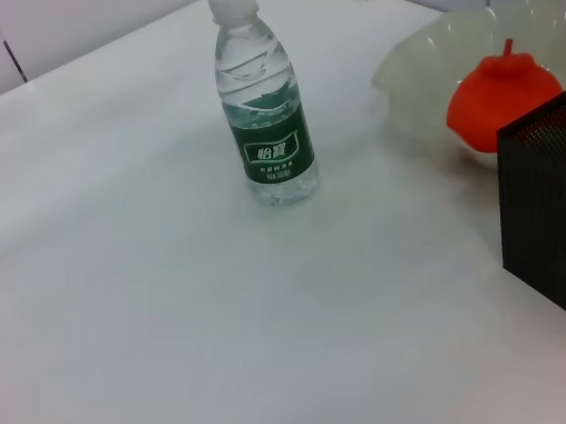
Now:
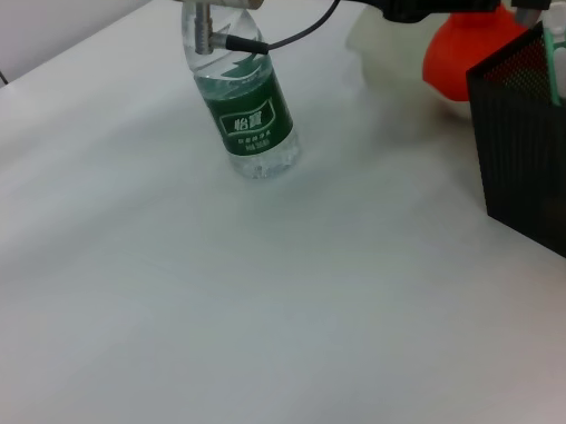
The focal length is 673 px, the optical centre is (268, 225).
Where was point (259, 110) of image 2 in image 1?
[283, 141]
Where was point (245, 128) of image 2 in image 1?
[268, 158]
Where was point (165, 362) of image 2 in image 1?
[172, 386]
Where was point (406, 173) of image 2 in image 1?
[423, 215]
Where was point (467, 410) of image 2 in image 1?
out of view
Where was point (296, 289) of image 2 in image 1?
[308, 324]
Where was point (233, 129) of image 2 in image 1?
[256, 157]
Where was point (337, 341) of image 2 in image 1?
[345, 381]
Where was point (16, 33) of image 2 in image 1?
[42, 34]
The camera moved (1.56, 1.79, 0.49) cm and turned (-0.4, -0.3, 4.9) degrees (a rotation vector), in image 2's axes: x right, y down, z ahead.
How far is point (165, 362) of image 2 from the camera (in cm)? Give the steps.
In image 1: (172, 386)
Lens distortion: small
Corrected for the turn = (172, 386) rotated by (0.4, 0.3, -4.9) degrees = (190, 388)
Shift in y = 388 - 362 = 26 px
Pixels from centre = 388 - 225 = 163 px
Depth = (focal length * move down - pixels from centre * move ahead) / shift = (673 * 1.79 - 163 * 0.49) / 26 = (1204.67 - 79.87) / 26 = 1124.8 / 26 = 43.3 cm
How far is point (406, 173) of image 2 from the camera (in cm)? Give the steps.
In image 1: (423, 215)
Lens distortion: small
Corrected for the turn = (423, 215) rotated by (0.4, 0.3, -4.9) degrees = (425, 197)
Shift in y = 197 - 173 = 24 px
Pixels from centre = 197 - 225 = -28 px
Depth = (focal length * move down - pixels from centre * move ahead) / shift = (673 * 1.79 - (-28) * 0.49) / 24 = (1204.67 - (-13.72)) / 24 = 1218.39 / 24 = 50.8 cm
